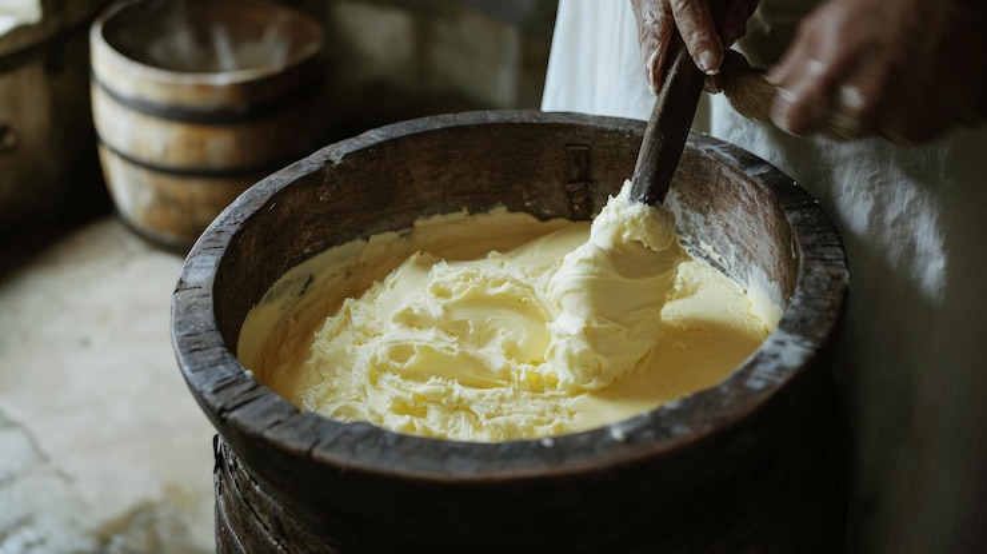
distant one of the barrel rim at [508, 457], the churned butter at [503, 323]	The churned butter.
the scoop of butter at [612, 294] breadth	8.4 cm.
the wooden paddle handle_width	3.1 cm.
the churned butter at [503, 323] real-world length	41.8 cm.
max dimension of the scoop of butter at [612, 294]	14.8 cm.
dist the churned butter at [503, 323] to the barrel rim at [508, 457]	28.7 cm.
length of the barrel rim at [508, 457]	42.3 cm.
